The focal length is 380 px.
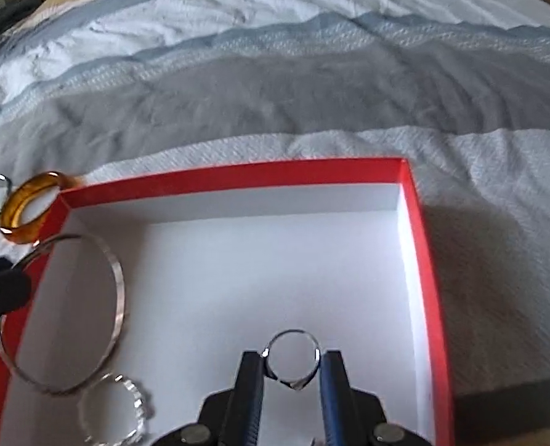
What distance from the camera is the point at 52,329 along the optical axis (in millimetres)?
187

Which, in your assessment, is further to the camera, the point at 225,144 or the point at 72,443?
the point at 225,144

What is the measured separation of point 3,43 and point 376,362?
1485 millimetres

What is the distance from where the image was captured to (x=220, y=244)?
0.211 meters

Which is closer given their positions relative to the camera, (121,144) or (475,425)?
(475,425)

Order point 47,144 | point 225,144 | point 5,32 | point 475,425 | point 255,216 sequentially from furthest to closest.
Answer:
point 5,32
point 47,144
point 225,144
point 255,216
point 475,425

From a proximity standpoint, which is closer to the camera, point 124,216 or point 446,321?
point 446,321

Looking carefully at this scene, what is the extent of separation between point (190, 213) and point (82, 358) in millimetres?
105

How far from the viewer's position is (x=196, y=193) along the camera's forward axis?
211 millimetres

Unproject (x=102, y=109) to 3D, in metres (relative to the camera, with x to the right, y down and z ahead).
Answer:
(-0.182, -0.123, 0.360)

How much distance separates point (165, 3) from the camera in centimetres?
63.7

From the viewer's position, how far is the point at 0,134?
0.402 meters

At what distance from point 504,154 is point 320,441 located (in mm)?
219

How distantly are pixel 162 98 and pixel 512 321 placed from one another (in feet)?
1.116

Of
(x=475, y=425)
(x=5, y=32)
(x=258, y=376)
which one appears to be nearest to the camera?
(x=258, y=376)

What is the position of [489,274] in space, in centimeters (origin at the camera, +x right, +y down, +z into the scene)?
(11.1, 2.5, 17.2)

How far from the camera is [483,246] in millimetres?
184

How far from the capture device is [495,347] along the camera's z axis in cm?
14.7

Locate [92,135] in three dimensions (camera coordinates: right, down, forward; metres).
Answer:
(-0.175, -0.087, 0.328)

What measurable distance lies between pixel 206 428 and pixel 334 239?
13.8 centimetres

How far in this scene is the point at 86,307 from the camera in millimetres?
200

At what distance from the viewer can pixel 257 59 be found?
36.7 cm

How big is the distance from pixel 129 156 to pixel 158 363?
0.181 metres
